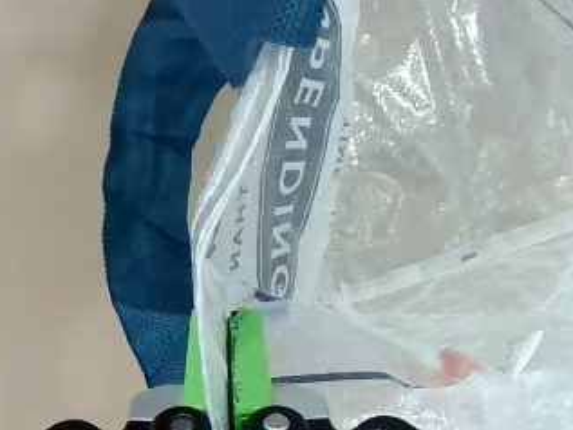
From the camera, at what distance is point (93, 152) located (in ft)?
1.16

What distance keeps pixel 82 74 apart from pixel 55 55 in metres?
0.02

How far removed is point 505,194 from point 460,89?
6.1 centimetres

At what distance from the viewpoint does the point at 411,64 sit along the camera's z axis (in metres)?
0.33

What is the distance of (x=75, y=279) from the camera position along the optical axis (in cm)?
36.4

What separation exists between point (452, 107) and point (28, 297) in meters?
0.26

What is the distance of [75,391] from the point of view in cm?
37.5

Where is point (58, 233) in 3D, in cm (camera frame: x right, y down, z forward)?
(-13.0, 1.2, 35.7)

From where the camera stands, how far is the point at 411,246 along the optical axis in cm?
33.9

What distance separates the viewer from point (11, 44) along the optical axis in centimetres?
33.0

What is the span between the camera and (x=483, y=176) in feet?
1.11

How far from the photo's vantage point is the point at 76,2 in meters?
0.33

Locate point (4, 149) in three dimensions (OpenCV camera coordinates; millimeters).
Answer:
(-157, -36, 340)

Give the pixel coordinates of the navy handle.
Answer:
(161, 163)
